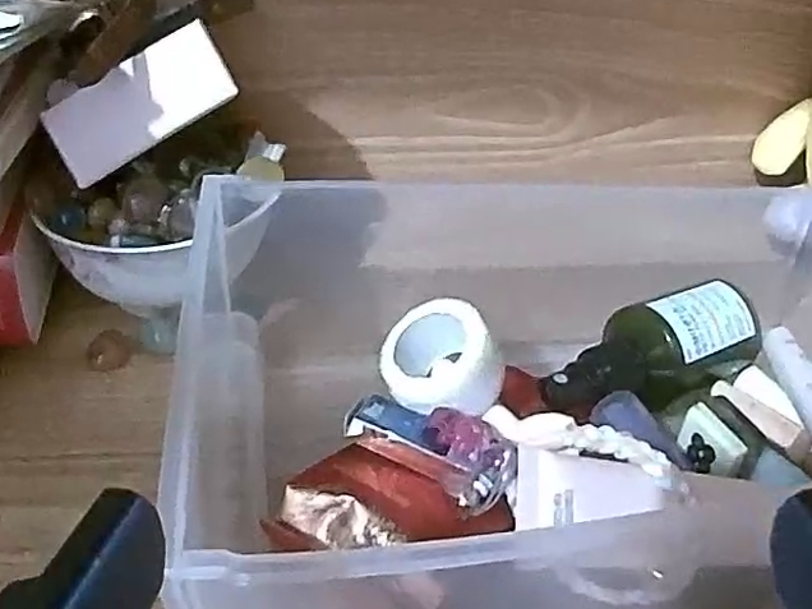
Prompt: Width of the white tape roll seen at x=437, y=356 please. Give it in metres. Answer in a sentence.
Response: The white tape roll seen at x=437, y=356 is approximately 0.040m in width.

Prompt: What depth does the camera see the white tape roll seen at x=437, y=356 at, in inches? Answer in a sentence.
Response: The camera sees the white tape roll seen at x=437, y=356 at a depth of 10.4in.

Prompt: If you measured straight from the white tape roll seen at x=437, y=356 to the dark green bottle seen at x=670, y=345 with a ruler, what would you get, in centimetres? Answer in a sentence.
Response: distance from the white tape roll seen at x=437, y=356 to the dark green bottle seen at x=670, y=345 is roughly 8.3cm

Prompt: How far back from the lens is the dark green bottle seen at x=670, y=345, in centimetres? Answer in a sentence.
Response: The z-distance from the camera to the dark green bottle seen at x=670, y=345 is 27.3cm.

